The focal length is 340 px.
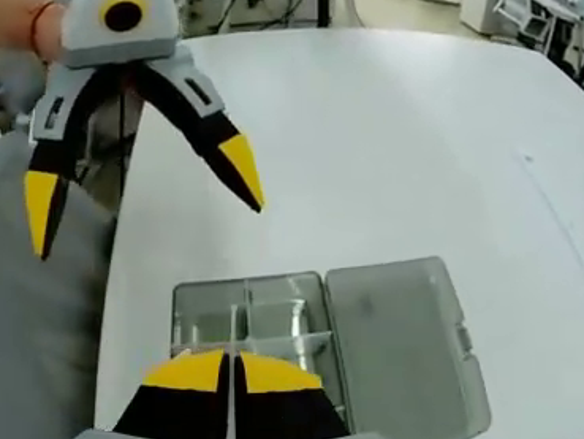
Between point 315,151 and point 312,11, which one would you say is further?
point 312,11

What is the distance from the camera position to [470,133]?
0.457 m

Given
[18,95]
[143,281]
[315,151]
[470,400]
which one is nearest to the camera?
[470,400]

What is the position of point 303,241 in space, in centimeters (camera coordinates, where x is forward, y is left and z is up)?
(32.8, -1.1, -2.2)

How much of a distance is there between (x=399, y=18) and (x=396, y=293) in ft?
11.596

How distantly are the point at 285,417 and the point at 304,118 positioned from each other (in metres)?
0.429

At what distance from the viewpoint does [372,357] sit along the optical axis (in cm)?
23.4

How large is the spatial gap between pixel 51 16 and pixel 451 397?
1.437 feet

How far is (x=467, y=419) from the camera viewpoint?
20.1cm

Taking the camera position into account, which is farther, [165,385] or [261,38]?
[261,38]

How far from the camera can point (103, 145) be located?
90.4cm

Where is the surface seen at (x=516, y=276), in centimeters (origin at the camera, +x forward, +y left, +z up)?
(30.8, -25.3, -6.4)

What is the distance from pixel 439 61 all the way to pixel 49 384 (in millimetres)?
823

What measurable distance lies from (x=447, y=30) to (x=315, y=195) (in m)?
3.488

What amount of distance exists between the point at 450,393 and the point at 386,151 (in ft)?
0.979

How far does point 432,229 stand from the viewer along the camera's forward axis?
34.4 cm

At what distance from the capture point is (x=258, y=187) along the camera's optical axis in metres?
0.203

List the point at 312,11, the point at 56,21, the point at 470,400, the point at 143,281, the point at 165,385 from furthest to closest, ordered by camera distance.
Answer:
the point at 312,11
the point at 143,281
the point at 470,400
the point at 56,21
the point at 165,385

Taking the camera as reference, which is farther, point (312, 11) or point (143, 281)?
point (312, 11)

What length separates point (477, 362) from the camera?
0.223 metres

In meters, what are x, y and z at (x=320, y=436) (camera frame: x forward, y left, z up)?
(0.065, -0.009, -0.049)

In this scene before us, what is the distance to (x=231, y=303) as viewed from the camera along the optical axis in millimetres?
282

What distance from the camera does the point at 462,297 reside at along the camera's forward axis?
0.294 m
